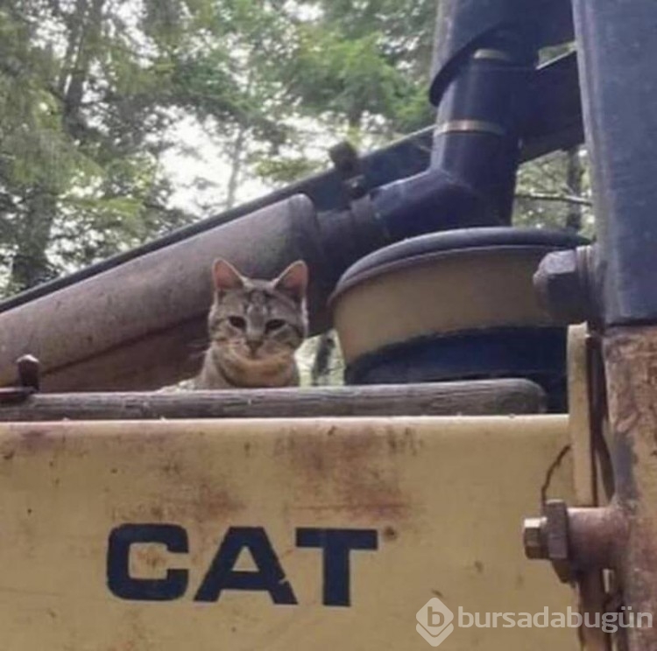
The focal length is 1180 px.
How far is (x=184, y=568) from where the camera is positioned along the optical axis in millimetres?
1239

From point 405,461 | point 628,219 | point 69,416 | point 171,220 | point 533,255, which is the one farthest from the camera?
point 171,220

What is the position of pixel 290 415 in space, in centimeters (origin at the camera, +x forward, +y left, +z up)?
(138, 4, -10)

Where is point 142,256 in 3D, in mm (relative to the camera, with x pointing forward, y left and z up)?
(2609, 411, 152)

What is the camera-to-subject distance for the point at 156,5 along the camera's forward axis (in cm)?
920

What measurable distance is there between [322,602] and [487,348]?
640 mm

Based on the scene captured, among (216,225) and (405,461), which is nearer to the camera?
(405,461)

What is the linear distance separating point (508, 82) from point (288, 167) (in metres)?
7.99

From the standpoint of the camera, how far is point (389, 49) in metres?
10.4

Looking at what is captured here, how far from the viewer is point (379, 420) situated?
1217 millimetres

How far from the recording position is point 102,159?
1061cm

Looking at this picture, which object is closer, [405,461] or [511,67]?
[405,461]

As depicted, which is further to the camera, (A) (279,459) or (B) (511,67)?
(B) (511,67)

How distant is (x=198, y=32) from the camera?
9.66 metres

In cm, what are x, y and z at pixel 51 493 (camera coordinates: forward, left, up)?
(131, 31, -19)

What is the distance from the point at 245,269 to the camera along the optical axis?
267 centimetres

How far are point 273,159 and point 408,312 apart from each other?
926cm

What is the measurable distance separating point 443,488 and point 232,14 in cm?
1191

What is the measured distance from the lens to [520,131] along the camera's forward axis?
241cm

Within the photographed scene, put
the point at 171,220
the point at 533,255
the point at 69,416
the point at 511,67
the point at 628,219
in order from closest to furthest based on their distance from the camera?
the point at 628,219 → the point at 69,416 → the point at 533,255 → the point at 511,67 → the point at 171,220

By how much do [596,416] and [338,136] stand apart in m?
9.28

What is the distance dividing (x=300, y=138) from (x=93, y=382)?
375 inches

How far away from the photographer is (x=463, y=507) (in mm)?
1153
